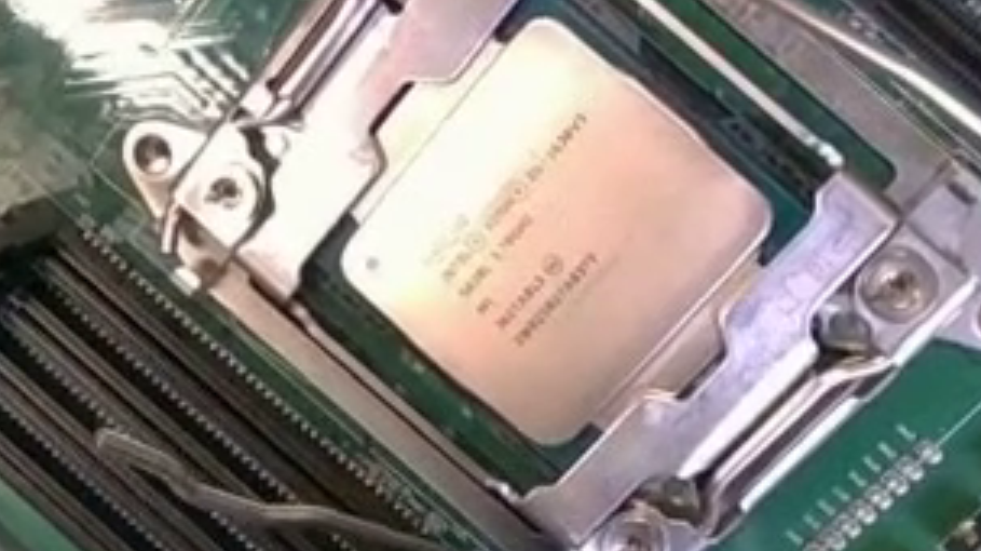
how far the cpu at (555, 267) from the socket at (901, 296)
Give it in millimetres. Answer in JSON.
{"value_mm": 41}
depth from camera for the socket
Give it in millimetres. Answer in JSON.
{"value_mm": 150}
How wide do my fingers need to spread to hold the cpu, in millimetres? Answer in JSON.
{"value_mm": 43}
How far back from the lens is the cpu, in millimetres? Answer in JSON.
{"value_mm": 157}
